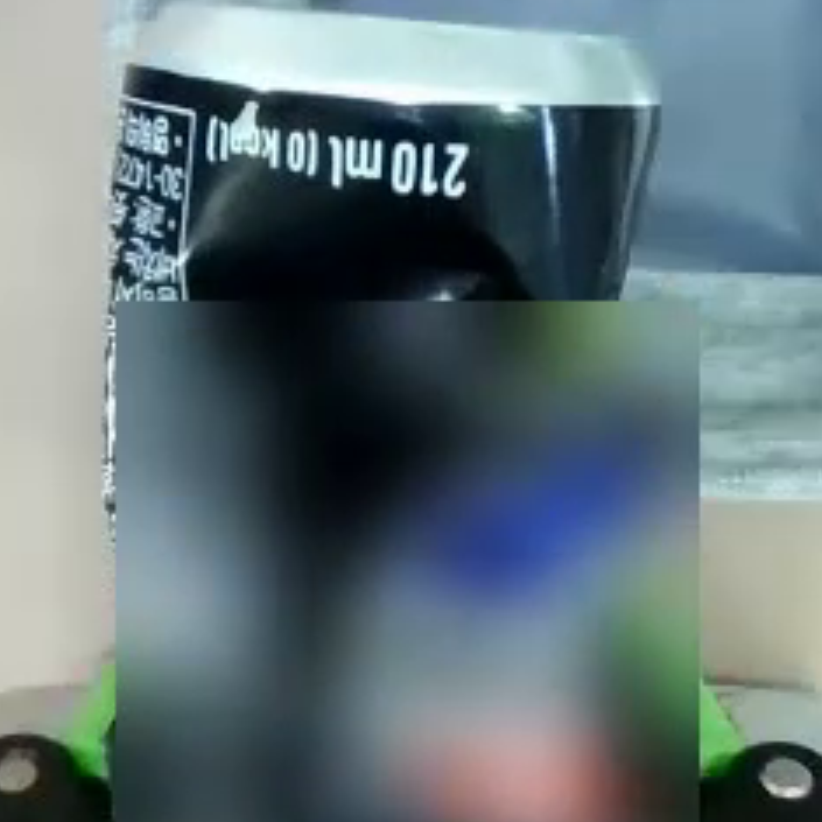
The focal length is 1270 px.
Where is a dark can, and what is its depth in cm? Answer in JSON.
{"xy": [306, 152], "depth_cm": 10.2}
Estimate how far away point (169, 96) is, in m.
0.11
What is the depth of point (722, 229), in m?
0.33
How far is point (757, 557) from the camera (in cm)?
35.2
